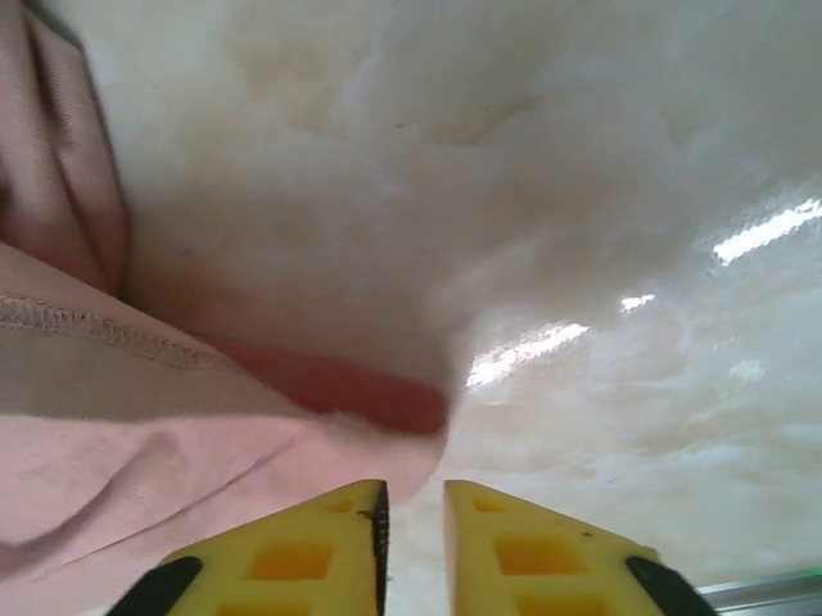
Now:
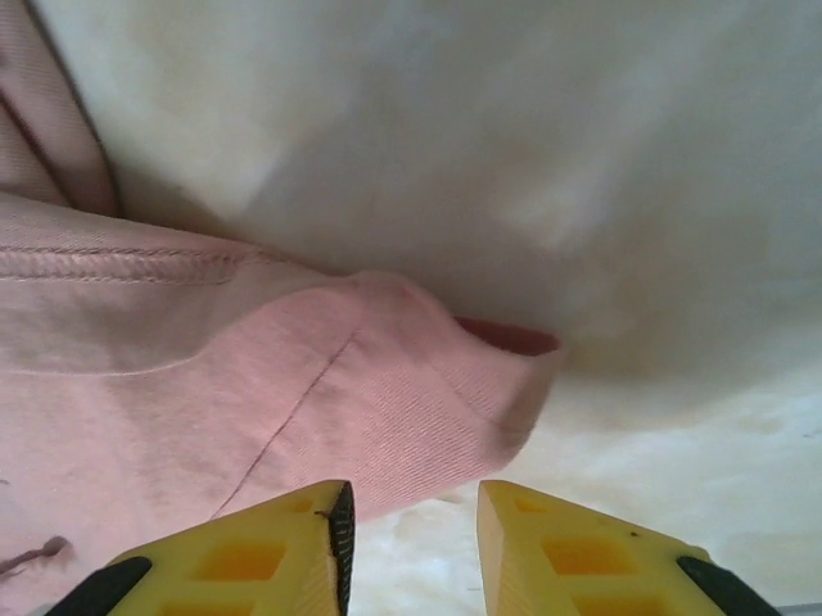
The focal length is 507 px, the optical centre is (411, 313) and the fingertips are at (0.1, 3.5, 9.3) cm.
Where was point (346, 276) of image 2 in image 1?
[309, 339]
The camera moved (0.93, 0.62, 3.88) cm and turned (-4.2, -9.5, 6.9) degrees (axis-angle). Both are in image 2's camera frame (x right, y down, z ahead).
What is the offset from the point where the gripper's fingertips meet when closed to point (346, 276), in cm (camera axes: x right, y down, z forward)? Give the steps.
Match in image 1: (309, 339)
Lens distortion: small
Without the rotation = (309, 339) rotated by (4.2, 9.5, -6.9) degrees = (396, 308)
Disparity in x = 396 − 346 = 50 px
Pixels from centre = 396 − 411 = -15 px
Depth = (focal length × move right − pixels from centre × move ahead) ÷ disparity = (507 × 0.93 − (-15) × 3.88) ÷ 50 = (471.51 − (-58.2)) ÷ 50 = 529.71 ÷ 50 = 10.6 cm
Right of the camera = (x − centre x) × depth ÷ focal length = (346 − 411) × 10.6 ÷ 507 = -1.4 cm
Down from the camera = (y − centre y) × depth ÷ focal length = (276 − 313) × 10.6 ÷ 507 = -0.8 cm
From the fingertips = (right, down, depth) − fingertips = (-1.4, -0.8, 10.6) − (0.1, 3.5, 9.3) = (-1.5, -4.3, 1.3) cm
Is that point where the fingertips would close? no
